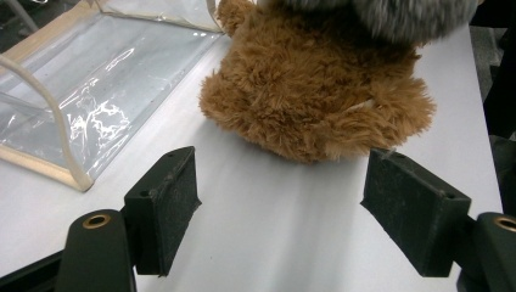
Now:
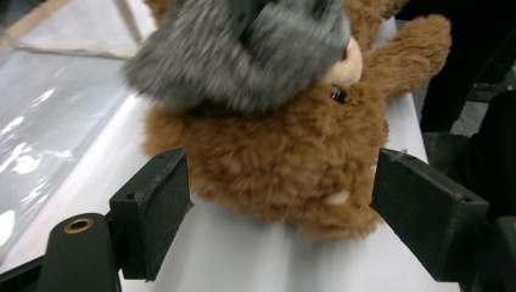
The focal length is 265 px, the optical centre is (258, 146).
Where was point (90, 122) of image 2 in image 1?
[165, 80]
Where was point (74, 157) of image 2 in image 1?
[152, 107]
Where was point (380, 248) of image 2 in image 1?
hidden
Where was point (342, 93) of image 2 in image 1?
moved
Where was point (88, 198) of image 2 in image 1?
[163, 143]
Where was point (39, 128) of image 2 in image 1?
[121, 80]
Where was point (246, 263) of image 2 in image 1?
[305, 216]
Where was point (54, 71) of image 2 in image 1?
[134, 33]
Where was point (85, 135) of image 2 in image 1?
[161, 90]
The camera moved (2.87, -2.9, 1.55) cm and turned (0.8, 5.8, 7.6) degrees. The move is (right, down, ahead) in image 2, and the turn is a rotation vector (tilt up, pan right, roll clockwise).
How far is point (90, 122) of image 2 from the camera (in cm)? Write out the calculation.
Match in image 1: (165, 80)
Lens distortion: small
Corrected for the turn = (165, 80) rotated by (-0.8, -5.8, -7.6) degrees = (126, 96)
Disparity in x = 126 − 90 = 36 px
Pixels from centre = 126 − 258 = -132 px
Depth = (focal length × move right − pixels from centre × move ahead) / disparity = (265 × 2.87 − (-132) × 1.55) / 36 = (760.55 − (-204.6)) / 36 = 965.15 / 36 = 26.8 cm
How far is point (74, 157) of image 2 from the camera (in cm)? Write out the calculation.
Match in image 1: (152, 107)
Lens distortion: small
Corrected for the turn = (152, 107) rotated by (-0.8, -5.8, -7.6) degrees = (115, 126)
Disparity in x = 115 − 74 = 41 px
Pixels from centre = 115 − 258 = -143 px
Depth = (focal length × move right − pixels from centre × move ahead) / disparity = (265 × 2.87 − (-143) × 1.55) / 41 = (760.55 − (-221.65)) / 41 = 982.2 / 41 = 24.0 cm
